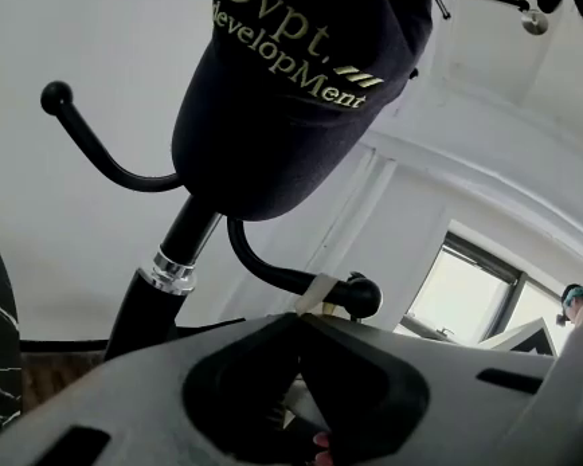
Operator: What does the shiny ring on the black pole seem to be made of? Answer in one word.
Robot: Metal
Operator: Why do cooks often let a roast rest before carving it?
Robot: Resting helps the meat keep its juices when it is cut.
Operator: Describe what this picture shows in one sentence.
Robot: A dark cap with embroidered lettering hangs on a black coat stand with curved, ball-tipped hooks, seen from below in a pale room with a window.
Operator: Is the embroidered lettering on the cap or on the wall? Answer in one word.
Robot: Cap
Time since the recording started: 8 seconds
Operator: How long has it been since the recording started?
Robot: It has been 8 seconds since the recording started.
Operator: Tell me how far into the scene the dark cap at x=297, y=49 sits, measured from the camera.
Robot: 5.7 cm
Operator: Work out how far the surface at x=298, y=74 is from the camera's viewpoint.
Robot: 6.4 cm
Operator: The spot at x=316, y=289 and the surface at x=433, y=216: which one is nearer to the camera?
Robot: The spot at x=316, y=289
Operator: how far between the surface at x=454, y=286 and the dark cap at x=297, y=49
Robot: 210.3 cm
